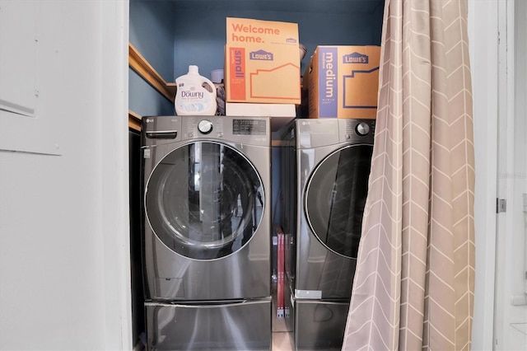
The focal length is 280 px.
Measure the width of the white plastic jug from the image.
0.24 metres.
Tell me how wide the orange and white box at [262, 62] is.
0.42 metres.
